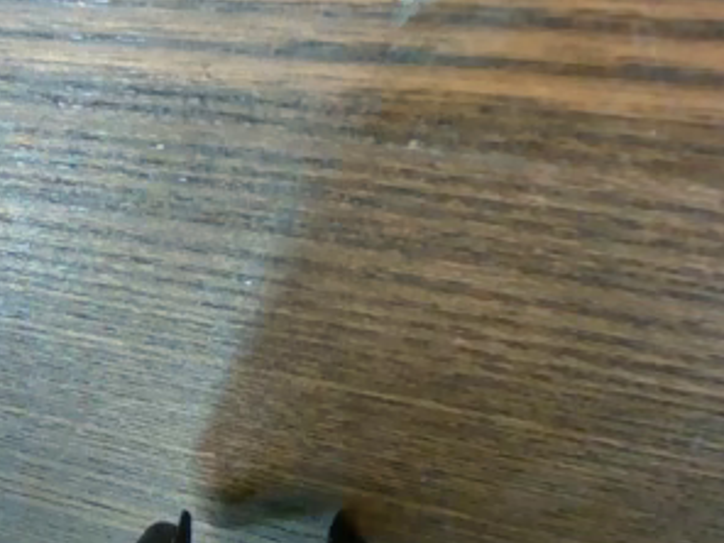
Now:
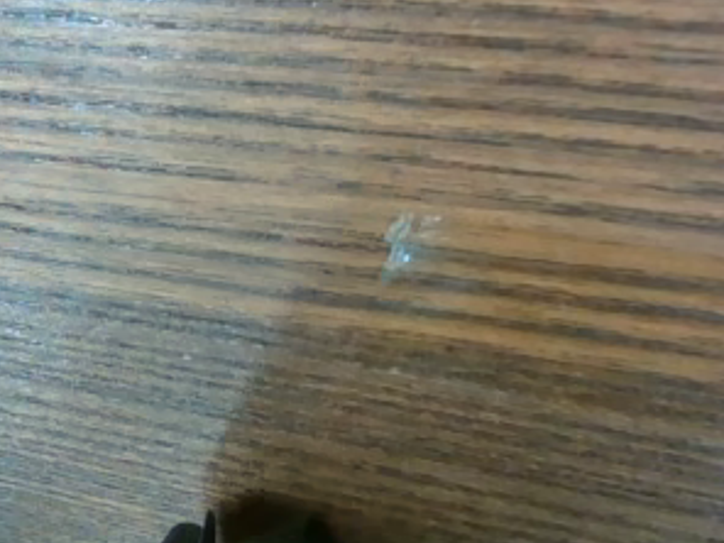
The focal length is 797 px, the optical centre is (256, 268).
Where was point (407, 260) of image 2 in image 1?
out of view
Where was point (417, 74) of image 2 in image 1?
out of view
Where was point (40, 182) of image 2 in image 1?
out of view
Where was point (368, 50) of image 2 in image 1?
out of view
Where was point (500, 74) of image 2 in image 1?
out of view
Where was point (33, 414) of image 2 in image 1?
out of view
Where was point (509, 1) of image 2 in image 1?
out of view
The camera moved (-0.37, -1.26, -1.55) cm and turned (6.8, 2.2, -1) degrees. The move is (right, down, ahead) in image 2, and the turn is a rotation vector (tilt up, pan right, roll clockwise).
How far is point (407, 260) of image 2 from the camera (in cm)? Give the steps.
Same point in image 1: out of view, so can't triangulate
Estimated depth ≈ 7.6 cm
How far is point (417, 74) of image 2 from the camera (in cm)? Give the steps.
Same point in image 1: out of view, so can't triangulate
Estimated depth ≈ 6.9 cm
